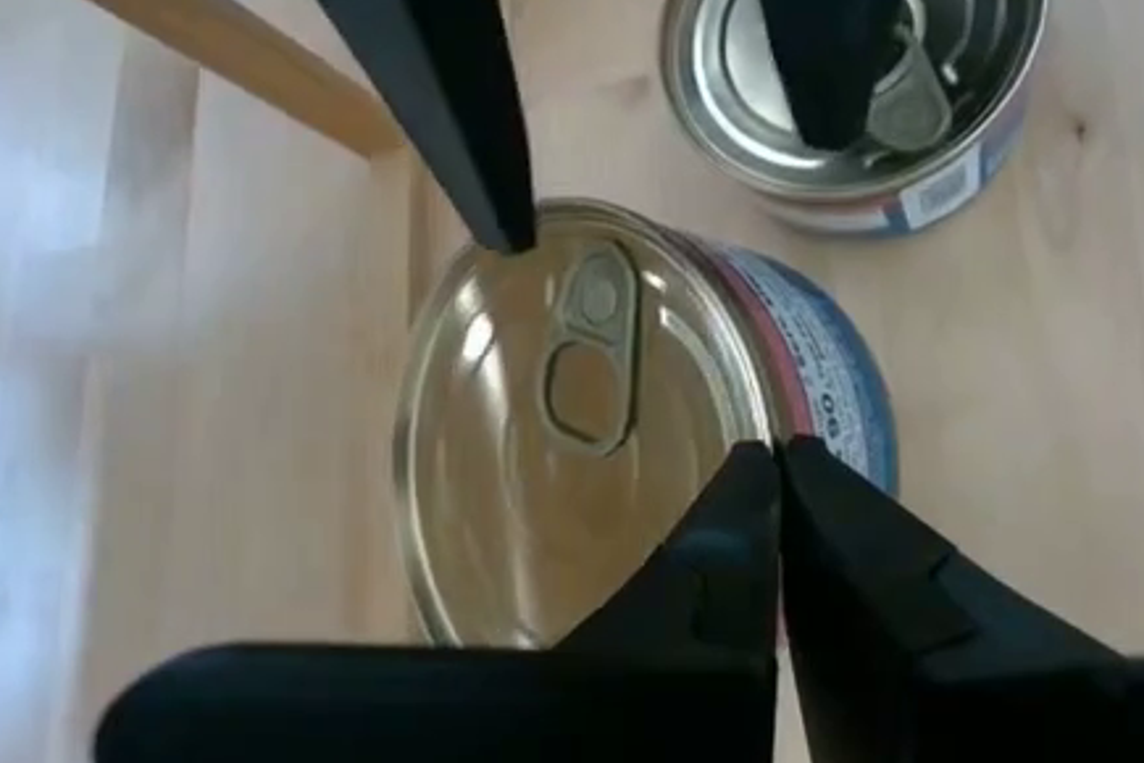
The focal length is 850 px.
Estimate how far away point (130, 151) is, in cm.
32.9
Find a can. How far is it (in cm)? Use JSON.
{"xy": [627, 348], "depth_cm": 12.1}
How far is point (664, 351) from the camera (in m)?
0.119
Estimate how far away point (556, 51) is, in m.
0.267
